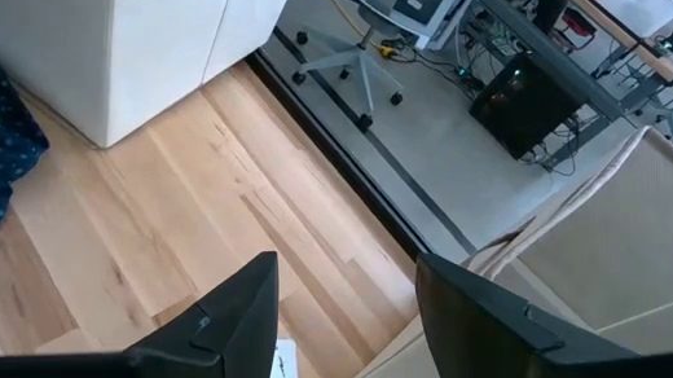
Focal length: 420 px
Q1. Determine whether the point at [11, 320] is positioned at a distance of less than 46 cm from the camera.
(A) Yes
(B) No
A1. (A) Yes

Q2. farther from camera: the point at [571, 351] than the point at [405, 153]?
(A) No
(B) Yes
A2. (A) No

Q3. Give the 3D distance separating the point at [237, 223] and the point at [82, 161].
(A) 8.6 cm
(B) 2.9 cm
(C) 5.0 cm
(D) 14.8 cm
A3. (D) 14.8 cm

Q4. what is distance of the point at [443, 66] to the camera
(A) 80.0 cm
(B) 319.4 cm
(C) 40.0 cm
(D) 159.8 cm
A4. (B) 319.4 cm

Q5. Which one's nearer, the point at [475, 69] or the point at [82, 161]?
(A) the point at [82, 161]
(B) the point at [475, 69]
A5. (A) the point at [82, 161]

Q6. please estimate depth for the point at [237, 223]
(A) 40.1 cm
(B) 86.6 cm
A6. (A) 40.1 cm

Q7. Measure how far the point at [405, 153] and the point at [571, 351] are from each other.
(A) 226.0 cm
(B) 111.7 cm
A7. (A) 226.0 cm

